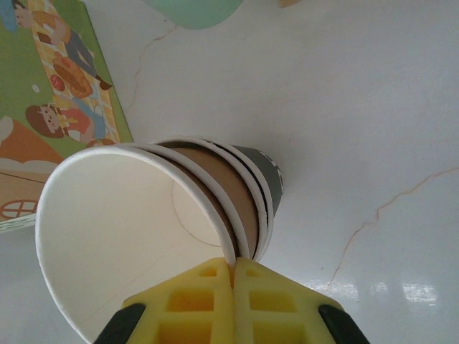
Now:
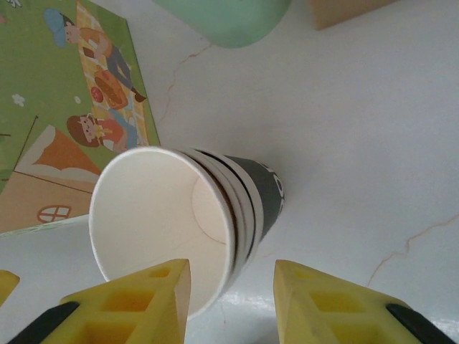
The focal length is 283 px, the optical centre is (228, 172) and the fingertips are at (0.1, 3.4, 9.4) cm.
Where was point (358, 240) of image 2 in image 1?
[332, 213]
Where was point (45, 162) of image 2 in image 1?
[4, 155]
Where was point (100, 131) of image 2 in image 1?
[63, 121]
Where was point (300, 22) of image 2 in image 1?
[264, 0]
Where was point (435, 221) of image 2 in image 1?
[400, 190]
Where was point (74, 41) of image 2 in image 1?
[27, 25]
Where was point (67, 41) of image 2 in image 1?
[19, 25]
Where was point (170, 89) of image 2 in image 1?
[136, 75]
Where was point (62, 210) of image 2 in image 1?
[27, 204]
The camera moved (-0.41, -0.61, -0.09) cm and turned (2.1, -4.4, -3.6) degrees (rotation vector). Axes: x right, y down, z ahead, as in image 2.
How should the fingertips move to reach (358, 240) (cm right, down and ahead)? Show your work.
In image 1: (332, 213)
Lens distortion: small
Corrected for the turn = (332, 213) rotated by (-2.1, 4.4, 3.6) degrees = (355, 233)
Shift in y = 233 - 240 = -7 px, too small to triangulate
Estimated depth ≈ 23.2 cm
Right of the camera ≈ 10.8 cm
Down from the camera ≈ 5.7 cm
Offset = (right, down, depth) - fingertips = (10.8, 5.7, 23.2) - (0.1, 3.4, 9.4) = (10.7, 2.3, 13.8) cm
Between the fingers? no
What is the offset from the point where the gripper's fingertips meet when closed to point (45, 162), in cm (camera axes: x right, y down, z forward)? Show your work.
In image 1: (4, 155)
Lens distortion: small
Corrected for the turn = (4, 155) rotated by (-2.1, 4.4, 3.6) degrees = (39, 153)
Shift in y = 153 - 162 = -9 px, too small to triangulate
Estimated depth ≈ 19.4 cm
Right of the camera ≈ -12.7 cm
Down from the camera ≈ -0.7 cm
Offset = (right, down, depth) - fingertips = (-12.7, -0.7, 19.4) - (0.1, 3.4, 9.4) = (-12.8, -4.1, 10.0) cm
Between the fingers? no
